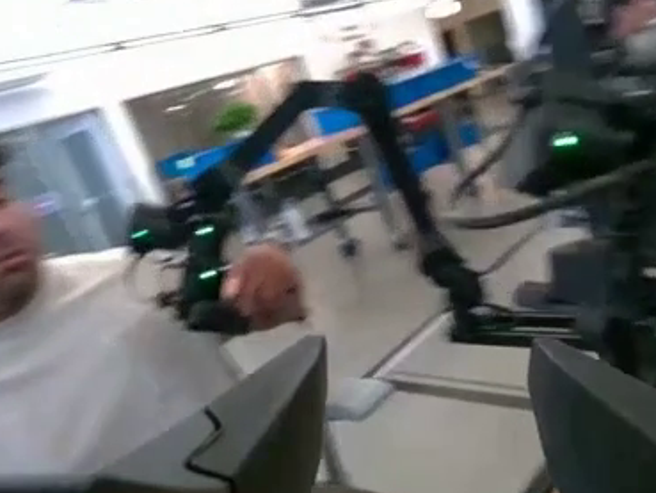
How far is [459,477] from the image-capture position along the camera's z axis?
5.883 feet

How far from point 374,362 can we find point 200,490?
2844 millimetres

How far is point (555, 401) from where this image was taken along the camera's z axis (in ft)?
0.297

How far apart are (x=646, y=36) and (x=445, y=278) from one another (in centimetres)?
50.0

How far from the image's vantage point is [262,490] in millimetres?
67

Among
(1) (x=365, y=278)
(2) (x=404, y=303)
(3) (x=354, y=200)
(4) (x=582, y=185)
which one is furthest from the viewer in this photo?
(3) (x=354, y=200)

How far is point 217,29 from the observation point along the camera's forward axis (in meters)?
5.180

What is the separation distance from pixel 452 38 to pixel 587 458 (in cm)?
584.5

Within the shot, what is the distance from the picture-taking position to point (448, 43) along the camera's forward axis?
5484mm

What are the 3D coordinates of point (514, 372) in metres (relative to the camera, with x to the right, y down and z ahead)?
(0.755, 0.509, 2.256)

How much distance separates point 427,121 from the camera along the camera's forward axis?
5.155 meters

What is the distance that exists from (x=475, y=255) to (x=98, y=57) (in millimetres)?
3538

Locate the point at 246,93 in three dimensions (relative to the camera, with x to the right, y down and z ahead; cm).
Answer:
(-72.6, -138.4, 536.1)

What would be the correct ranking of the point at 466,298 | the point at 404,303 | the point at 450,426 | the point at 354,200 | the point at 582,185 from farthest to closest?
the point at 354,200
the point at 404,303
the point at 450,426
the point at 466,298
the point at 582,185

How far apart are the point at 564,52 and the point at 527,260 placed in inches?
115.46

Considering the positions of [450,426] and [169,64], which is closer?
[450,426]

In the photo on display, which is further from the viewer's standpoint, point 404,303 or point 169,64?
point 169,64

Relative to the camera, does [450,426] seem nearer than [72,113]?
Yes

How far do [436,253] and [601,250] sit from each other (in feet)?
1.627

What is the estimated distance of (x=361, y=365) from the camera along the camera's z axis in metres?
2.844

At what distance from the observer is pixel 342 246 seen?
483.4 cm

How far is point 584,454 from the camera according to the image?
0.081 metres

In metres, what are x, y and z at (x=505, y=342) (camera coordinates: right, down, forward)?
(0.256, 0.138, 0.805)
